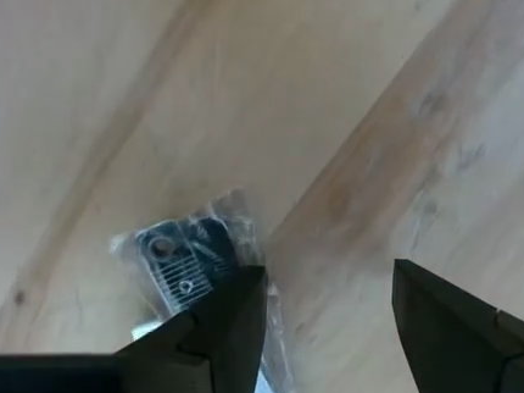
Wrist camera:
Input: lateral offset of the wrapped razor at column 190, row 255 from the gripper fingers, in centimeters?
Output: Approximately 3.5 cm to the left.
